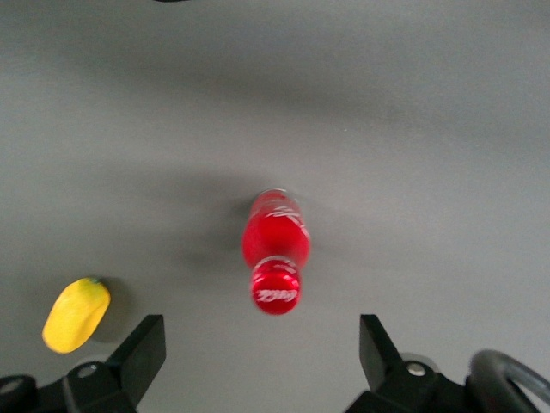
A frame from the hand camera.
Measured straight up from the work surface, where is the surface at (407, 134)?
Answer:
Its height is 0.0 centimetres.
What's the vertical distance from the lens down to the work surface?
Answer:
It's 33.5 centimetres up.
